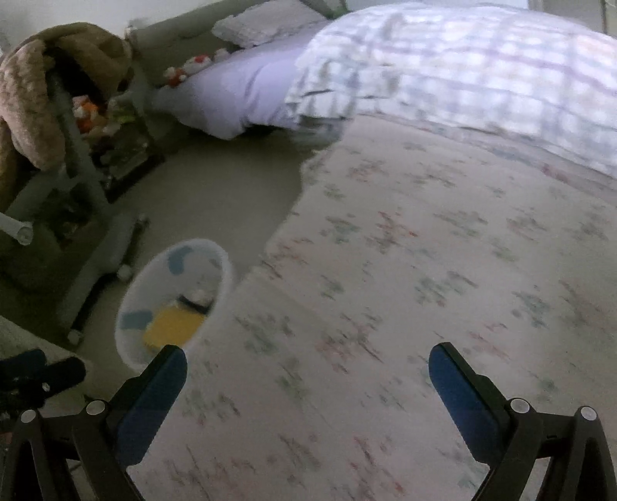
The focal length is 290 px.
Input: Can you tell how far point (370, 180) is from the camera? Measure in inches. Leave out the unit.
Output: 13
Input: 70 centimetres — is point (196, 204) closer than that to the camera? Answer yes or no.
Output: No
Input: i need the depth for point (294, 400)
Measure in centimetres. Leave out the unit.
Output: 20
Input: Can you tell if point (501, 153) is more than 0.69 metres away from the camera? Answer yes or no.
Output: No
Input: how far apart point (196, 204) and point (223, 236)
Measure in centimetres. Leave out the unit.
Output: 27
